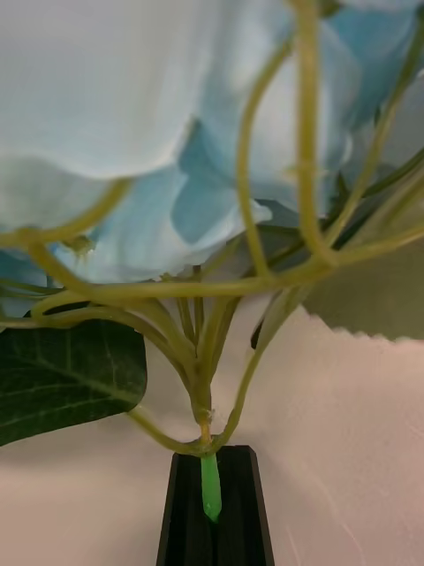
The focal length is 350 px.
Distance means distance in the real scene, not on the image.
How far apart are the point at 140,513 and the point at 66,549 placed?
0.091 ft

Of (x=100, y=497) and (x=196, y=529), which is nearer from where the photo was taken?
(x=196, y=529)

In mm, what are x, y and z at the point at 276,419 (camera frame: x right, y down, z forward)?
(20, 40, 103)

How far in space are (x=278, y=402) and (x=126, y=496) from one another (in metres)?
0.056

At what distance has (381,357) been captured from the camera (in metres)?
0.100

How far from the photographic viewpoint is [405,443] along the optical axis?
0.334 feet

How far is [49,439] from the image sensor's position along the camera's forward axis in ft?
0.352

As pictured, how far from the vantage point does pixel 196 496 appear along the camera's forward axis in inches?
3.25

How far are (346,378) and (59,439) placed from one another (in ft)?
0.293

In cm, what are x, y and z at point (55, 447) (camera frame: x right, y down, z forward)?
(-4.8, 5.1, 10.7)

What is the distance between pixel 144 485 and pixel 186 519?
0.033 meters

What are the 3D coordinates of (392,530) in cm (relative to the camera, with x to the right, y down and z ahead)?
(5.6, 7.5, 10.4)

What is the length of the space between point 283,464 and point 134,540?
53 mm

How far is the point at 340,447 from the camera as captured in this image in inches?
4.05

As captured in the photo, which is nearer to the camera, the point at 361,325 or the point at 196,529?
the point at 196,529

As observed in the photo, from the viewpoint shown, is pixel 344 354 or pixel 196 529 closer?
pixel 196 529

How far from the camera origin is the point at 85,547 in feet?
0.360

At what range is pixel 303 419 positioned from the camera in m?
0.103

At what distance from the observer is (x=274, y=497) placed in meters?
0.105

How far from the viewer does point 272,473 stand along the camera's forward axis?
4.12 inches
